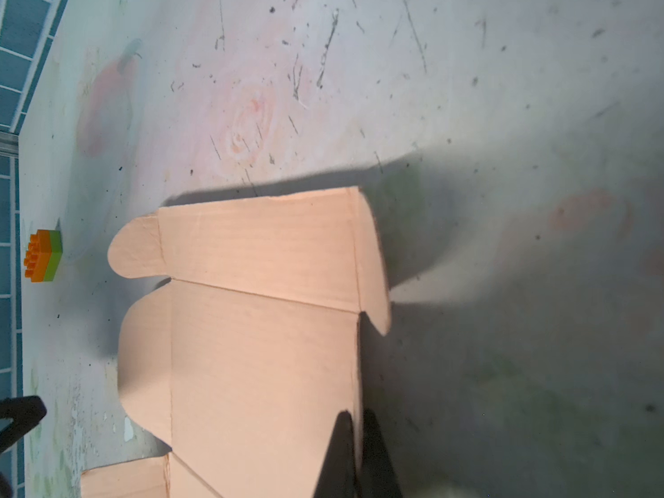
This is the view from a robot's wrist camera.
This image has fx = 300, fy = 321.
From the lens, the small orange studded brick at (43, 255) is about 0.38 m away.
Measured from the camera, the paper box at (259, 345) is 0.13 m away.
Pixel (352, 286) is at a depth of 0.10 m.
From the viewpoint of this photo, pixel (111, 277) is 0.28 m away.
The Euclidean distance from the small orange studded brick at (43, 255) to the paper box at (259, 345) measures 0.39 m.
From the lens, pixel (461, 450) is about 0.09 m away.
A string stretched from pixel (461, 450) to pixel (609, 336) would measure 0.05 m.
